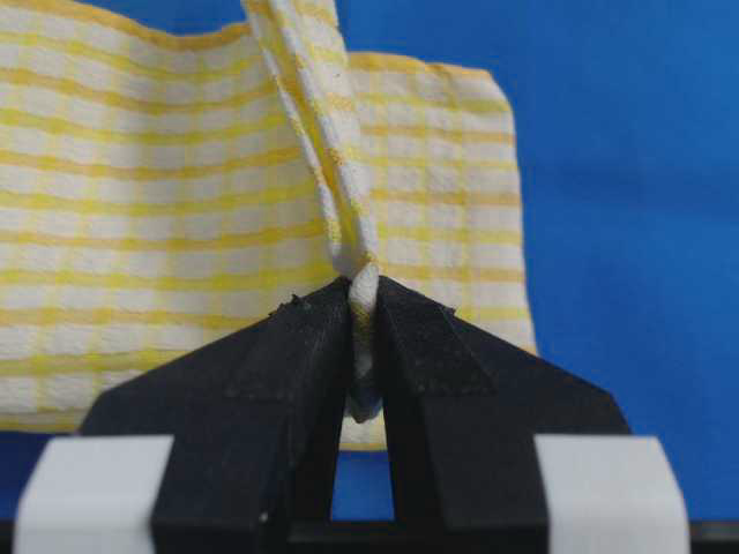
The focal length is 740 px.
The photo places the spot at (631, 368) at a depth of 8.7 inches.
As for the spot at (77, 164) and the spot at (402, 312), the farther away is the spot at (77, 164).
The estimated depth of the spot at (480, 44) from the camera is 10.6 inches.
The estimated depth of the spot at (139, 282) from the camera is 8.3 inches.
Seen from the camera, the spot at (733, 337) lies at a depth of 9.0 inches.
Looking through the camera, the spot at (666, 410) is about 8.5 inches away.
